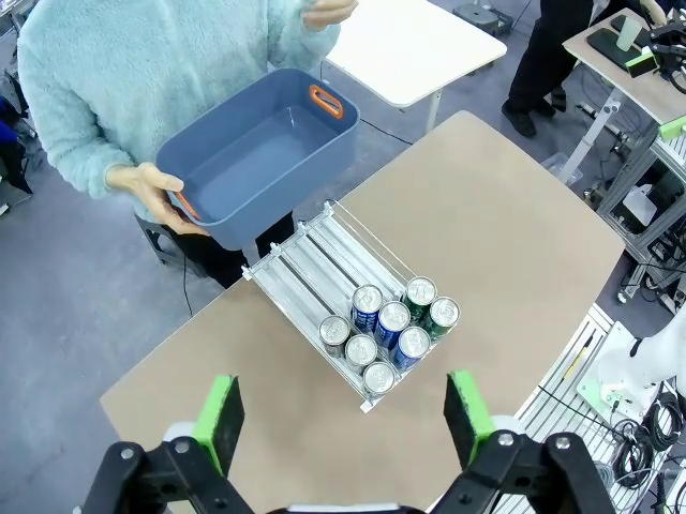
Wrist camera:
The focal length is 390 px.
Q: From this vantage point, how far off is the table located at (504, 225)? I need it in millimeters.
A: The depth is 852 mm.
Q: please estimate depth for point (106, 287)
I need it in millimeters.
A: It's about 1699 mm away.
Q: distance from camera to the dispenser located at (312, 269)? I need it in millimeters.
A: 801 mm or so.
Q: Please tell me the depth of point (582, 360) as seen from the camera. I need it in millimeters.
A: Roughly 850 mm from the viewpoint.
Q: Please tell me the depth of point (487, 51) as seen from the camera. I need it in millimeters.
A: Roughly 1154 mm from the viewpoint.
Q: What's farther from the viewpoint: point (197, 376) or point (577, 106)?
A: Point (577, 106) is further.
